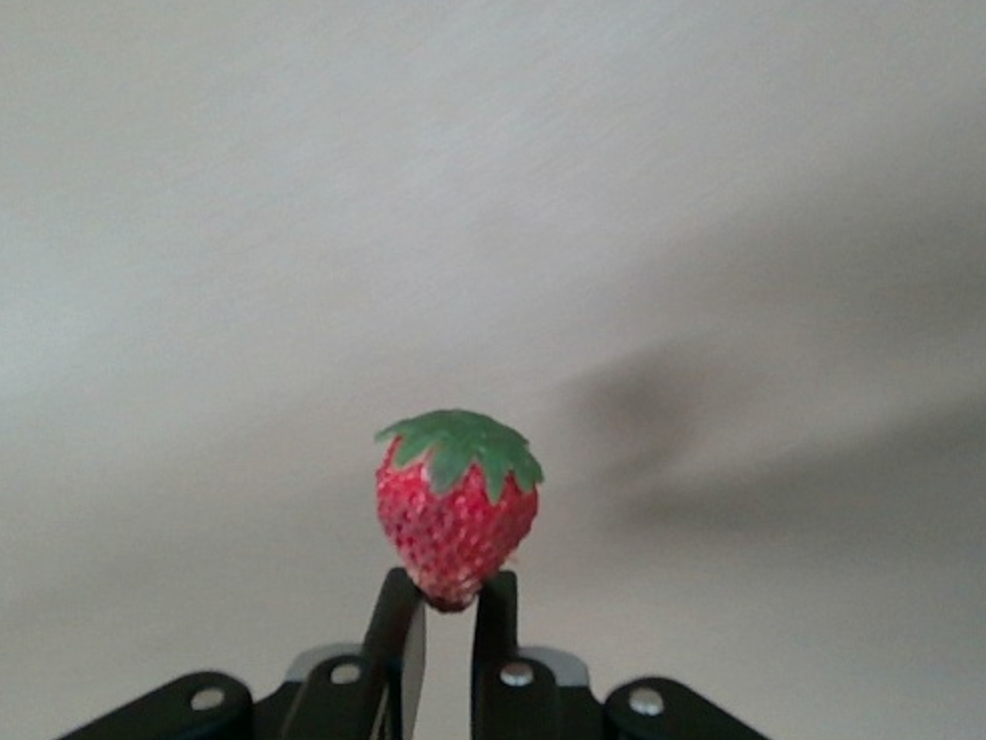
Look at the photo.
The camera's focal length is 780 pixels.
Is the strawberry at (457, 476)'s width bigger than 44 mm? (yes/no)
Answer:
no
Looking at this photo, what's the depth of the strawberry at (457, 476), in millimetres? No need to be exact.
Answer:
133 mm
